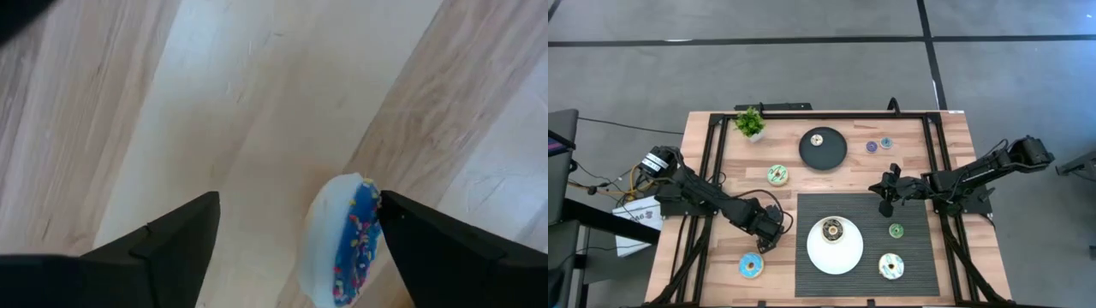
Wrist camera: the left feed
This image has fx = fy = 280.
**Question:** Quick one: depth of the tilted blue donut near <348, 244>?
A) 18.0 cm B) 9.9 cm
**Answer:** B

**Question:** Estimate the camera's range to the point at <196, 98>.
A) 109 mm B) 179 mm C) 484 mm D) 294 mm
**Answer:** A

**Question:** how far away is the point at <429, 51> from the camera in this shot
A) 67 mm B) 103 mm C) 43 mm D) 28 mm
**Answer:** B

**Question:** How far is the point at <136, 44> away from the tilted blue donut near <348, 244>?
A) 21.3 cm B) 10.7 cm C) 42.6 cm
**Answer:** B

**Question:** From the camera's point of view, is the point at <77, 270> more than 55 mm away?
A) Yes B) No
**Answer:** B

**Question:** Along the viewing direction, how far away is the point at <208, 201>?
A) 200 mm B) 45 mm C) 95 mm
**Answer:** C

